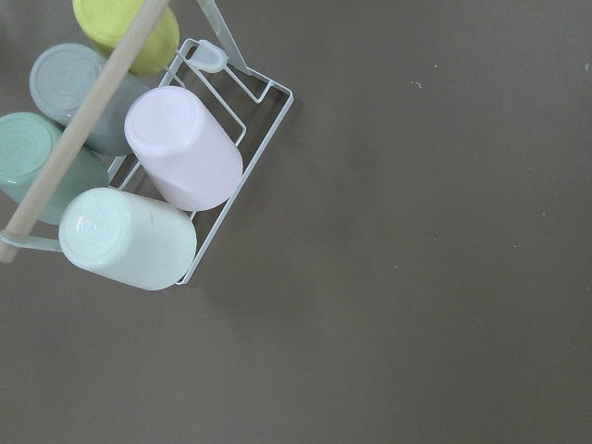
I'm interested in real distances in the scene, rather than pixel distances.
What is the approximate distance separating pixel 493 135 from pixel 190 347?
366mm

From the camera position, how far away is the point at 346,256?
0.42m

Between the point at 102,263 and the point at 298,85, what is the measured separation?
0.892ft

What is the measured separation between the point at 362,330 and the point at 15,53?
0.48 m

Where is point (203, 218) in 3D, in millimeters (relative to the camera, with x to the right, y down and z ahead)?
(-96, -6, 442)

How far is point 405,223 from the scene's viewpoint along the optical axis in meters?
0.42

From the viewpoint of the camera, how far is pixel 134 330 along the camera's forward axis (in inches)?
17.16

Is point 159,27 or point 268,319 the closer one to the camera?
point 159,27

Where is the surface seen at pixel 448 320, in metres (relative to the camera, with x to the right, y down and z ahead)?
(0.144, 0.091, 0.408)

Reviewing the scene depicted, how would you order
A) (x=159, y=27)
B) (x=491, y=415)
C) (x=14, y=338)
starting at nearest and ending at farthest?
(x=159, y=27) < (x=491, y=415) < (x=14, y=338)

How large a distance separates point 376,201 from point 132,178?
25.4cm

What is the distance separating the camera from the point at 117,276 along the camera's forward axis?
29.8 cm

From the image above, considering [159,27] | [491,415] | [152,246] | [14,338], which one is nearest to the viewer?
[152,246]

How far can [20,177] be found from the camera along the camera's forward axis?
0.29m

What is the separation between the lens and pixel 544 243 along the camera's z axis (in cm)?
40.8

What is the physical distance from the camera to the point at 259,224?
43.6 centimetres

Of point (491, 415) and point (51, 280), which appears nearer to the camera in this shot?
point (491, 415)

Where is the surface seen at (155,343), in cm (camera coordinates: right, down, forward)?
(-14.1, 12.0, 43.2)

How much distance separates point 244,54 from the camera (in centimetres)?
45.8

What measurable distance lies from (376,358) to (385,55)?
1.000 ft

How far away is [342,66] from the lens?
446 mm

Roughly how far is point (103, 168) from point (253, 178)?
14.2 centimetres

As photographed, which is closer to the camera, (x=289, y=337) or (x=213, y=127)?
(x=213, y=127)
